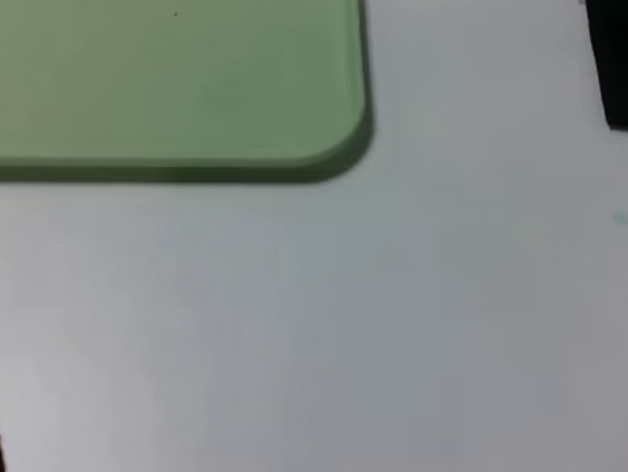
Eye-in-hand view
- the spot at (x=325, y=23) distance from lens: 442 mm.
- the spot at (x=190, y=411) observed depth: 357 mm.
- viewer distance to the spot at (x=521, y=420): 362 mm.
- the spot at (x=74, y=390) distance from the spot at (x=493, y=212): 188 mm.
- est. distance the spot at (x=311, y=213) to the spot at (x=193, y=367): 82 mm.
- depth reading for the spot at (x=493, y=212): 403 mm.
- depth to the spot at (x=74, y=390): 358 mm.
